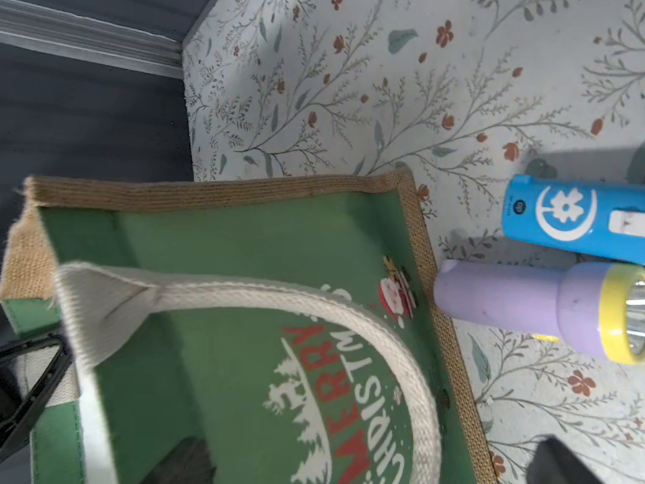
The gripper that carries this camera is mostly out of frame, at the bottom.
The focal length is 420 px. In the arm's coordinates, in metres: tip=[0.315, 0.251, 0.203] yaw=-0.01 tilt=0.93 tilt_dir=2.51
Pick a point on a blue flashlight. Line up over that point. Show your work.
Blue flashlight: at (629, 229)
Spot straight below the gripper: (610, 349)
Error right in the image ~ 0.007 m
Error up in the image ~ 0.052 m
Image right, in the arm's axes = (cos(yaw), sin(yaw)) = (cos(-0.01), sin(-0.01)) = (1.000, -0.010)
Image up, in the arm's axes = (-sin(yaw), cos(yaw)) = (0.010, 1.000)
Move = error right * image right + error up * image up = 0.007 * (1.000, -0.010) + 0.052 * (0.010, 1.000) = (0.008, 0.052) m
Target = tip + move = (0.315, 0.251) + (0.008, 0.052) = (0.323, 0.303) m
Length of the move = sqrt(0.008**2 + 0.052**2) = 0.053 m
Lined up before the move (within 0.02 m)? 0.053 >= 0.02, so no
